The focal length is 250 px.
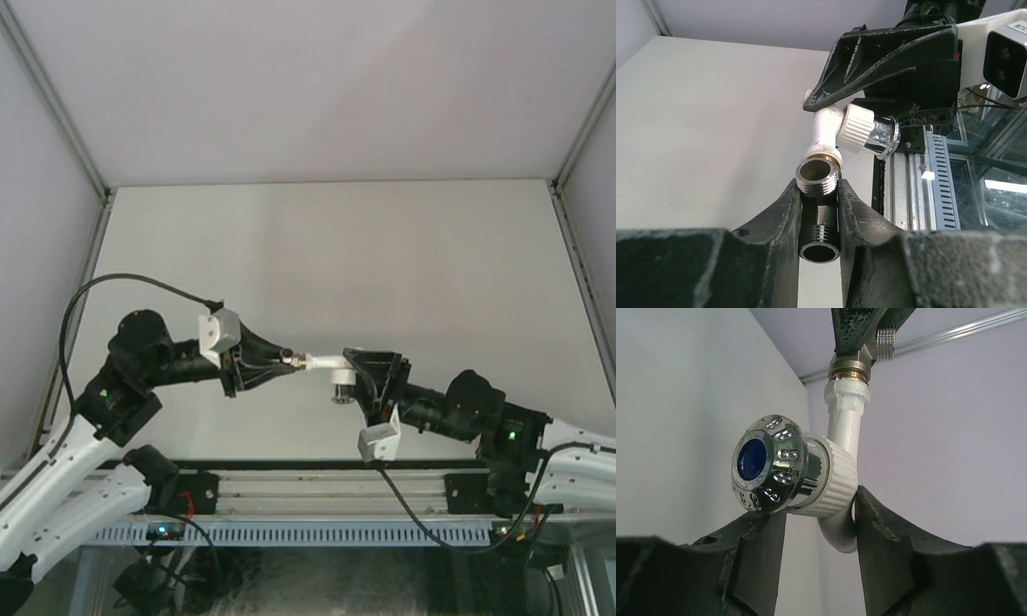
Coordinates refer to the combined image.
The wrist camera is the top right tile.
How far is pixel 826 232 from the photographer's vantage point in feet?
0.390

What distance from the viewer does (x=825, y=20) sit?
0.725 m

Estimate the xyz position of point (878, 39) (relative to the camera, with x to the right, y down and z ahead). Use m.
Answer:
(0.046, -0.096, 0.208)

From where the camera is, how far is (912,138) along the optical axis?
522mm

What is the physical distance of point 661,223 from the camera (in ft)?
1.369

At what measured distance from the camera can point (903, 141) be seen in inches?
20.34

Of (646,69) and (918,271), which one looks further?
(646,69)

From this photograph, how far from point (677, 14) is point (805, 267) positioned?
85.1 centimetres

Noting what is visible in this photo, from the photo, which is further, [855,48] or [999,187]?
[999,187]

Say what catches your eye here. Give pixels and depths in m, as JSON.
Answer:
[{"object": "short dark-grey metal fitting", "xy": [820, 221], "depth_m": 0.122}]

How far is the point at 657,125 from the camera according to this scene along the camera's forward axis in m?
0.552

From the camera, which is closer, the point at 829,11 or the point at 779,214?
the point at 779,214

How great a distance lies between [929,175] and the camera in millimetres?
482

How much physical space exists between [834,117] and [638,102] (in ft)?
2.015

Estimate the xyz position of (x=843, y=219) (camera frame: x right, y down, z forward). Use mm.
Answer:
(8, 26, 98)

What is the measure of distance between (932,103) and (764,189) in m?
0.330

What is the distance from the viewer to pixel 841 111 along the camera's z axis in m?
0.202

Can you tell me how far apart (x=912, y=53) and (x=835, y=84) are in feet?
0.207
